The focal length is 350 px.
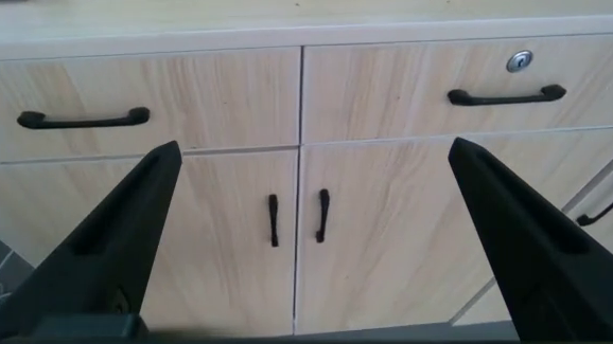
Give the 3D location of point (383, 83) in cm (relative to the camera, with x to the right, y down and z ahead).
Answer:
(8.7, -10.2, 39.9)

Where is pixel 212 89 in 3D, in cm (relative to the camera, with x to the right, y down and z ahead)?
(-10.1, -8.8, 36.4)

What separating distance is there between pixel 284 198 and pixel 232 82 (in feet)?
0.803

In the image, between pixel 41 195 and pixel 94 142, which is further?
pixel 41 195

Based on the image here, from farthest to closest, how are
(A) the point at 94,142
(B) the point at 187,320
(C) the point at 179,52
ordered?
(B) the point at 187,320
(A) the point at 94,142
(C) the point at 179,52

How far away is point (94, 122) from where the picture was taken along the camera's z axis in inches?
14.23

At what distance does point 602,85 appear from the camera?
46.1cm

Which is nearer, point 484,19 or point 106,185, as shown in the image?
point 484,19

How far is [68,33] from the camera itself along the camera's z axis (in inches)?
11.96

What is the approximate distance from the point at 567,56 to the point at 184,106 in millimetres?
451

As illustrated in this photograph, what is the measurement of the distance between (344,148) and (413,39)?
0.563 ft

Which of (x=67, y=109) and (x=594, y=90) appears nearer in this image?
(x=67, y=109)

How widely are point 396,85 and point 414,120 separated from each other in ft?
0.247

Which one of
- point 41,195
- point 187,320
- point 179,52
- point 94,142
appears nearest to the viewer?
point 179,52

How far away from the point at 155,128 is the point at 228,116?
0.087m

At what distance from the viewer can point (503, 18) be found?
361 mm

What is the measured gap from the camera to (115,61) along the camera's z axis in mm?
320

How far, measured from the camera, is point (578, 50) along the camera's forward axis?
1.347 feet

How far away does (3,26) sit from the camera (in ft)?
0.997

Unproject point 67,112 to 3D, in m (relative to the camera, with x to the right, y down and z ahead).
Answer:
(-0.257, -0.064, 0.357)

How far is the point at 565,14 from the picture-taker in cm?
37.6

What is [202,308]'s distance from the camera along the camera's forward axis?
783mm

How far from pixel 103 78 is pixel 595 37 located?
53.7 centimetres
